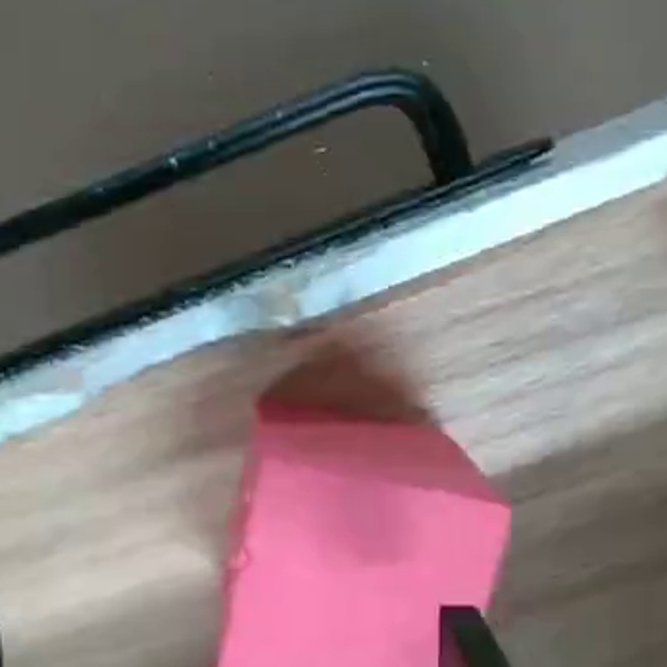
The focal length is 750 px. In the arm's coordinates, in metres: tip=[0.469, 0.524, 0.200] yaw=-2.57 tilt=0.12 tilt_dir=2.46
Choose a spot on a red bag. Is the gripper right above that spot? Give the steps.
Red bag: pixel (352, 552)
Spot straight below the gripper: (228, 569)
Gap right in the image ~ 0.029 m
Gap up in the image ~ 0.004 m
Image right, in the arm's axes = (cos(yaw), sin(yaw)) = (cos(-2.57), sin(-2.57)) = (-0.841, -0.541)
Image up, in the arm's axes = (-sin(yaw), cos(yaw)) = (0.541, -0.841)
Move = gap right * image right + gap up * image up = 0.029 * (-0.841, -0.541) + 0.004 * (0.541, -0.841) = (-0.022, -0.019) m
New position = tip + move = (0.469, 0.524) + (-0.022, -0.019) = (0.447, 0.505) m
Distance to move = sqrt((-0.022)**2 + (-0.019)**2) = 0.029 m
Lined up (within 0.02 m)? 0.029 >= 0.02, so no
